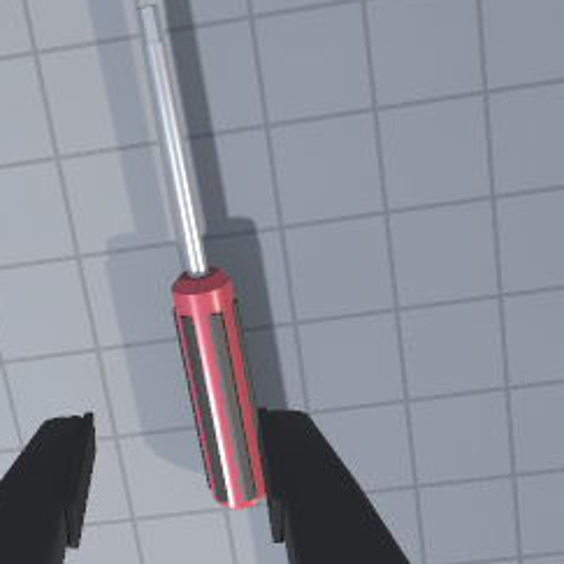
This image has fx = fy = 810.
how far apart the spot at pixel (544, 353) and the screwdriver located at (205, 314)
Measure in millimetres. Answer in JSON. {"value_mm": 108}
By how much does the camera's distance to the spot at pixel (504, 337) exceed its distance to the spot at pixel (140, 47)? Measure in millimetres. Answer in JSON. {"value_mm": 40}
Check whether the distance from the camera to the spot at pixel (528, 537) exceeds 520 millimeters. Answer in JSON. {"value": false}
Along the viewing direction, how far away is the screwdriver located at (205, 314)? Measure in millimetres. Answer in JSON. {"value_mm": 235}
Quick one: depth of the spot at pixel (439, 282)? Measure in millimetres. Answer in JSON. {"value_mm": 256}
Measure the straight-line distance from the spot at pixel (89, 518) to the spot at pixel (439, 282). Measure in millimetres. Answer in JSON. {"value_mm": 140}
